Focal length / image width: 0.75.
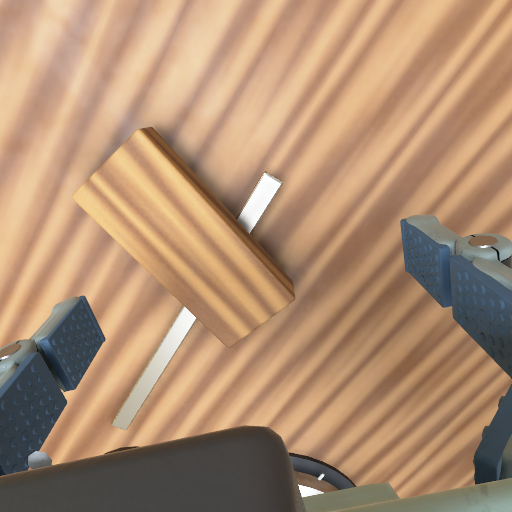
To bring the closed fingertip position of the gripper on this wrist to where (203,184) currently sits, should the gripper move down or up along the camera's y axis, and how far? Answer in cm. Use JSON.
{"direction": "up", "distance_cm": 5.7}

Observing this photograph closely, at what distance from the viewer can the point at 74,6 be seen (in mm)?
218

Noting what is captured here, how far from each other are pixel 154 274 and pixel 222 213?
0.058 metres

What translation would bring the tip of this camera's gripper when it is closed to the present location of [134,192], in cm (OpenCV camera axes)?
(-6.6, -4.9, 5.7)

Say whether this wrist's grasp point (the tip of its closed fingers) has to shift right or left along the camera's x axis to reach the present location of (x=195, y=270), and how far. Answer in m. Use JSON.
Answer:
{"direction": "left", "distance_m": 0.033}

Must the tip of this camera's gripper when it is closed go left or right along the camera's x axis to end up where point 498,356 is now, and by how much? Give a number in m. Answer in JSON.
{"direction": "right", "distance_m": 0.072}

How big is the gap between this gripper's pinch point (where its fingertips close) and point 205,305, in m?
0.091

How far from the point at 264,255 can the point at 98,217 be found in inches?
4.16

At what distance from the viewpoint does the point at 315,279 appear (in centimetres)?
28.8

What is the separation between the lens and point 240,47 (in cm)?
22.8

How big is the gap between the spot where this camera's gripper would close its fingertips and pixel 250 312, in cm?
8.9

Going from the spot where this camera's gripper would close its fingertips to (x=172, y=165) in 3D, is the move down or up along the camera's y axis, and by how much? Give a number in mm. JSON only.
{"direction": "up", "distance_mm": 63}

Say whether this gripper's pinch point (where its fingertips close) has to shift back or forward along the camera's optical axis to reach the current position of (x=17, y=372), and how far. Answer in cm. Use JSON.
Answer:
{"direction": "back", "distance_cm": 4.6}

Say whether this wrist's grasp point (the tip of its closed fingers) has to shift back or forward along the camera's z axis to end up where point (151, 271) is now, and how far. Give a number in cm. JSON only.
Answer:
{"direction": "forward", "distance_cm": 7.6}

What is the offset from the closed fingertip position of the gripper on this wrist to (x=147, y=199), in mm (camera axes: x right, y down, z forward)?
(-59, -45, 59)

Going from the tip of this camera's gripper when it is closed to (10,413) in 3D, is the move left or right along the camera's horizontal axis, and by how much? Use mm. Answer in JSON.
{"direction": "left", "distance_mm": 68}

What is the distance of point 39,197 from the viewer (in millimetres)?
259

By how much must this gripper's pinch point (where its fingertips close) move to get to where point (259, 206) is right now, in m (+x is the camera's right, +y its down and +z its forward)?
(0.007, -0.044, 0.088)

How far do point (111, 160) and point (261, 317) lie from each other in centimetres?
13.3

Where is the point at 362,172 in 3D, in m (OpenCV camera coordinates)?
(0.070, -0.055, 0.258)
